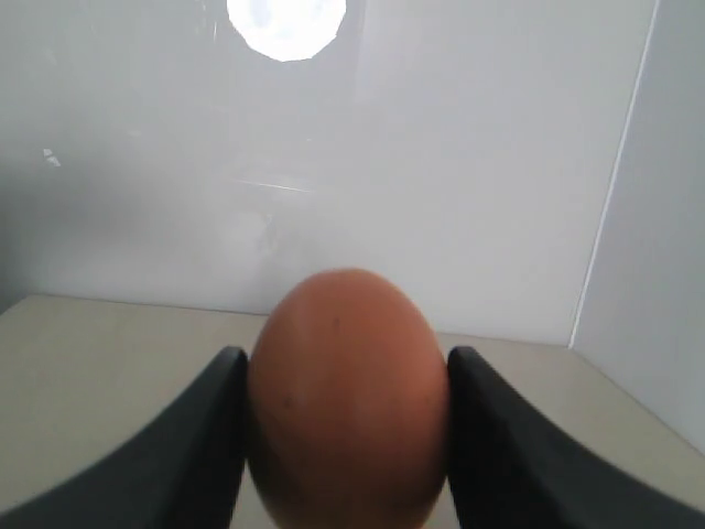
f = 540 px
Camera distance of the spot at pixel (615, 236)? 658mm
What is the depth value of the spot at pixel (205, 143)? 614mm
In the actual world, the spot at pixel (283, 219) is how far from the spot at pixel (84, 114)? 243mm
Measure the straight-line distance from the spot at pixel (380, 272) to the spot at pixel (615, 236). 285mm
